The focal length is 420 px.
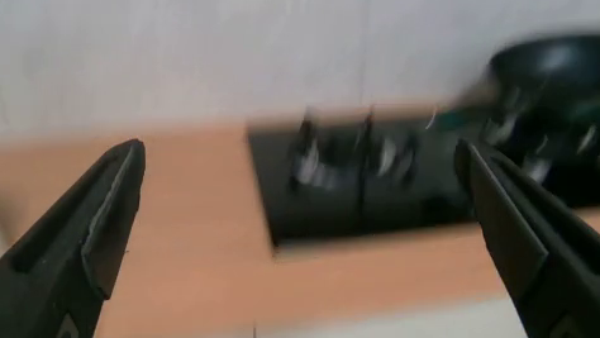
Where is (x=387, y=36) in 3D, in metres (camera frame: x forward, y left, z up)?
(0.905, -0.190, 0.290)

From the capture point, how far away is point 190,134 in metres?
0.816

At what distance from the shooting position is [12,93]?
800 millimetres

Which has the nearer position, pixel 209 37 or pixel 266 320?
pixel 266 320

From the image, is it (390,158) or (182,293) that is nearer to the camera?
(182,293)

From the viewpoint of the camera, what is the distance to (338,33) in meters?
0.878

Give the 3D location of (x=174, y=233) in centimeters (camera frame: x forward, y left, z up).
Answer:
(54.3, 16.9, -8.6)

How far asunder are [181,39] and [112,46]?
5.44 inches

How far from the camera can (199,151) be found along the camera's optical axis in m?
0.754

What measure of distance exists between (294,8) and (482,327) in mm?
651

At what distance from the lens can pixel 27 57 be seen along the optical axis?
2.528 ft

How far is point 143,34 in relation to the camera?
0.794m

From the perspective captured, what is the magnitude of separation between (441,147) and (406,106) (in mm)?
213

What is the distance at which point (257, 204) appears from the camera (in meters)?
0.601

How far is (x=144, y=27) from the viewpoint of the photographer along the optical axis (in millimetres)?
788

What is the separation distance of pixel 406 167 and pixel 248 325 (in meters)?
0.386

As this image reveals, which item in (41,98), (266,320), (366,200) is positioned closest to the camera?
(266,320)

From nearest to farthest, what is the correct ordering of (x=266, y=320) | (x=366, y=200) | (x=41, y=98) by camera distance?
(x=266, y=320)
(x=366, y=200)
(x=41, y=98)

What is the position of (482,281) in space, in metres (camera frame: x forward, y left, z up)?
(0.486, -0.207, -0.128)

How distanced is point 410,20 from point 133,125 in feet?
2.096

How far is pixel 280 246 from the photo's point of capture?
52.3 centimetres

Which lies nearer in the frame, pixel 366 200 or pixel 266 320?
pixel 266 320

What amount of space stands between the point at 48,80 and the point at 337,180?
0.621 metres
